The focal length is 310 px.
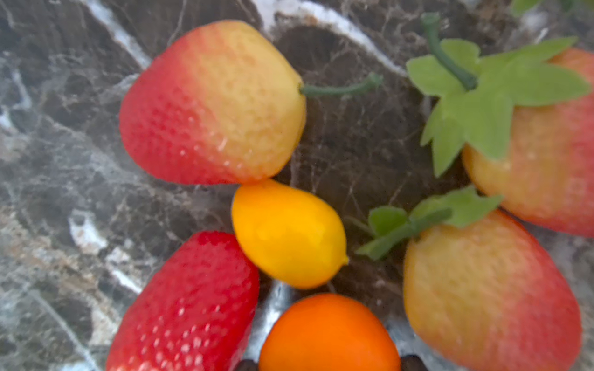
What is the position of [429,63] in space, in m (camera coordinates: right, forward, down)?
(0.038, 0.087, -0.033)

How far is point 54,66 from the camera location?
0.123 m

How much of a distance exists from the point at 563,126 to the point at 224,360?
0.345 feet

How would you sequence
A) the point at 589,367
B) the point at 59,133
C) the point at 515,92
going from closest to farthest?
the point at 515,92 < the point at 589,367 < the point at 59,133

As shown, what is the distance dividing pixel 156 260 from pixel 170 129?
0.193 ft

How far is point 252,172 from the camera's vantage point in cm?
8.8

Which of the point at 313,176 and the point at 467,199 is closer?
the point at 467,199

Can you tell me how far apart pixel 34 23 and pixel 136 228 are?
0.075m

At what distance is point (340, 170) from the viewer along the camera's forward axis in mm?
105

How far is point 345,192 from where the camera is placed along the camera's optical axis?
10.5cm

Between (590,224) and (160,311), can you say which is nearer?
(590,224)

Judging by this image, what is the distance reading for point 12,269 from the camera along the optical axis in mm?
138

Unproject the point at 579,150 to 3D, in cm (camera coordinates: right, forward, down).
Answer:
(6.3, 6.3, -0.7)

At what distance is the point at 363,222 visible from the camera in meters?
0.105

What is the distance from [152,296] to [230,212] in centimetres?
3.4

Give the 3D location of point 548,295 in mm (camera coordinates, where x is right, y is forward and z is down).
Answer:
(64, 72, 26)

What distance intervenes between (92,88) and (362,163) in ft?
0.323

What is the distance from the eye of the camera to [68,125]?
0.408 ft

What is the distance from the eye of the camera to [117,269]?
128mm

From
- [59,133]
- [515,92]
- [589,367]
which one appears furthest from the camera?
[59,133]

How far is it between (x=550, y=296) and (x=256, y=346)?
0.318ft

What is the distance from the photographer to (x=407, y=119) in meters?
0.098

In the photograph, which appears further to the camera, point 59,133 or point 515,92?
point 59,133
